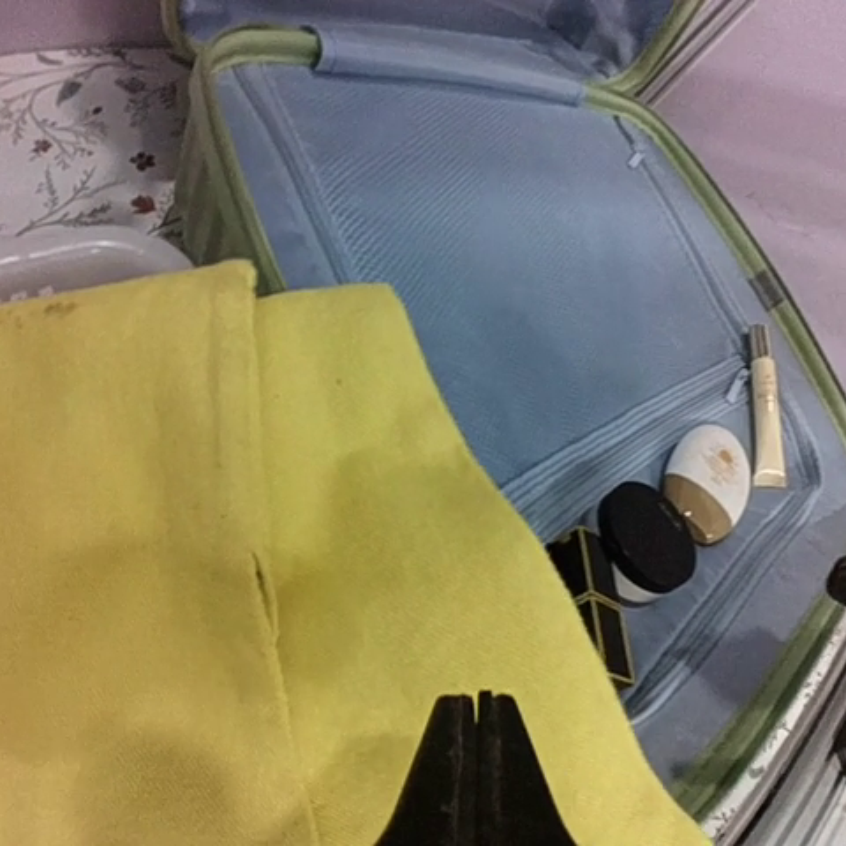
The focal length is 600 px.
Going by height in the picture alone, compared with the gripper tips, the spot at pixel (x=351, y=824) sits lower.
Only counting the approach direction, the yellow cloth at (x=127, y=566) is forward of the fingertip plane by 3.3 cm.
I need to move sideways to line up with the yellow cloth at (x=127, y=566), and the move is 8.2 cm to the left.
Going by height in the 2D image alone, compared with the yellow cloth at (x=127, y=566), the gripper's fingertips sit lower.
